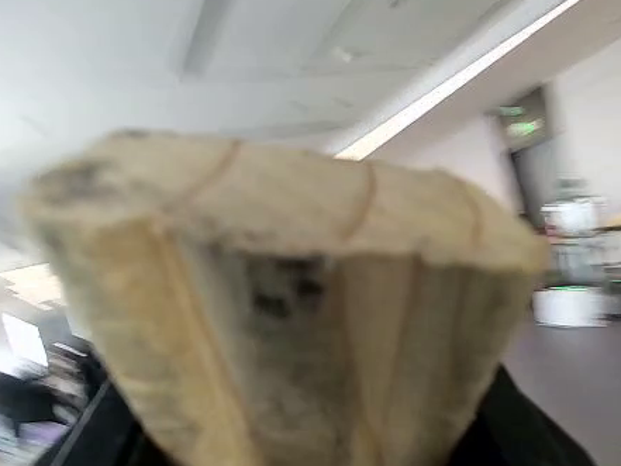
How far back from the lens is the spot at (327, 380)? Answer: It's roughly 0.052 metres from the lens.
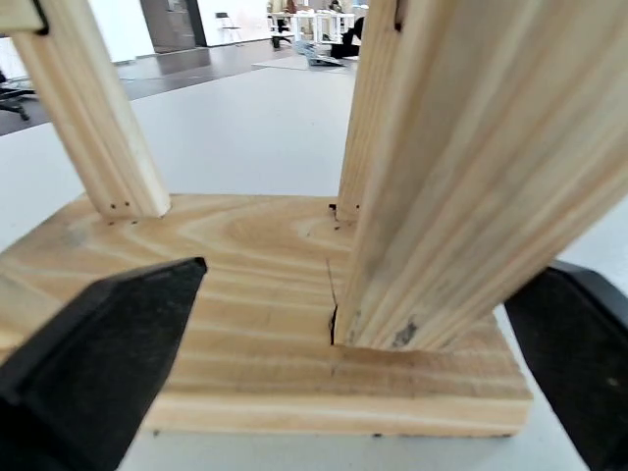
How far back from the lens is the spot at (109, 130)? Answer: It's roughly 0.169 metres from the lens.
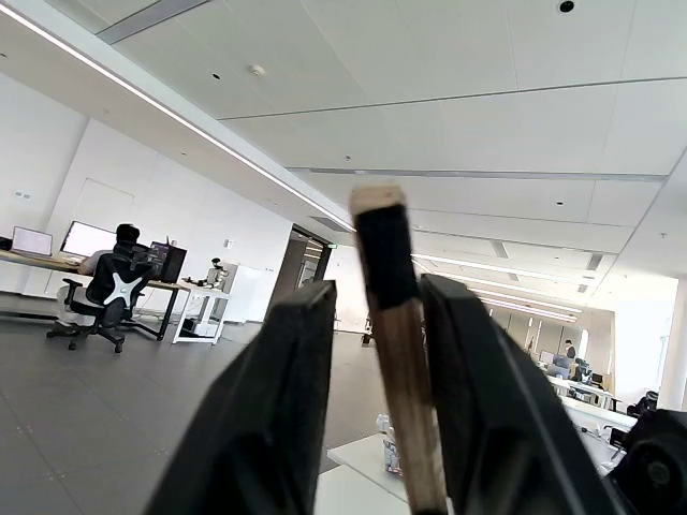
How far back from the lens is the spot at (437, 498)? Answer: It's roughly 0.099 metres from the lens.
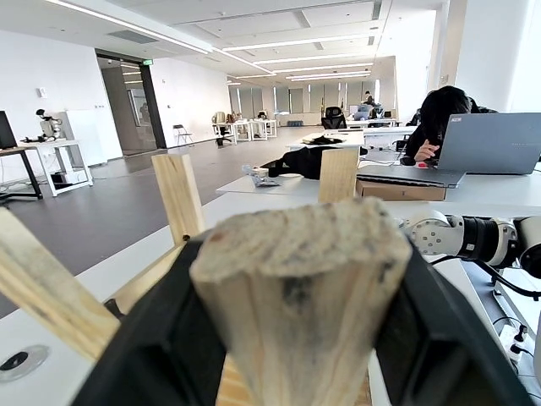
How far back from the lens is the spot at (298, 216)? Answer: It's roughly 0.072 metres from the lens.
